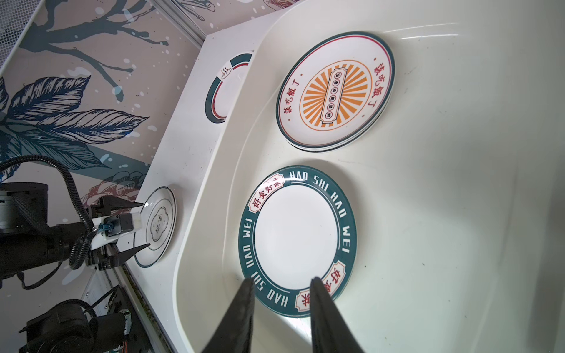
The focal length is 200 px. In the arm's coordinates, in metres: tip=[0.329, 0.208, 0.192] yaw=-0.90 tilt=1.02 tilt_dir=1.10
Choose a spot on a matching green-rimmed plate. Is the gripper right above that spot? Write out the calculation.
Matching green-rimmed plate: pixel (297, 243)
Spot straight below the gripper: (363, 275)
Gap right in the image: about -0.080 m
Gap up in the image: about 0.036 m
Image right, in the arm's axes = (cos(yaw), sin(yaw)) = (cos(-0.90), sin(-0.90)) = (0.622, -0.783)
Image up, in the arm's axes = (-sin(yaw), cos(yaw)) = (0.783, 0.622)
Move = gap right * image right + gap up * image up = -0.080 * (0.622, -0.783) + 0.036 * (0.783, 0.622) = (-0.022, 0.085) m
Goal = tip + move = (0.329, 0.208) + (-0.022, 0.085) = (0.307, 0.293) m
Length of the move = sqrt((-0.022)^2 + 0.085^2) = 0.088 m
Lined up (within 0.02 m)? 0.088 >= 0.02, so no
